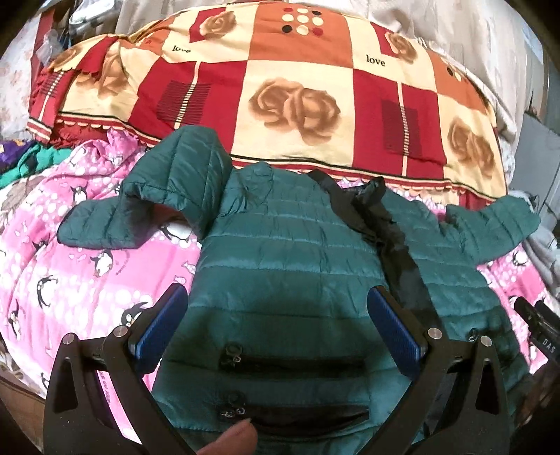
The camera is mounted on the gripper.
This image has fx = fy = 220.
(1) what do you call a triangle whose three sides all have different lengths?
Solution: it's called a scalene triangle.
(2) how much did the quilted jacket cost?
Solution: the photo doesn't show a price, so i can't tell what it cost.
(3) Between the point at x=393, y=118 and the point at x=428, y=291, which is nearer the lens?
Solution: point at x=428, y=291
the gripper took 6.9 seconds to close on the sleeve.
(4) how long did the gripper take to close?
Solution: 6.9 seconds
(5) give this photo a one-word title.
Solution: laundry
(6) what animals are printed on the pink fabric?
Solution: little penguins
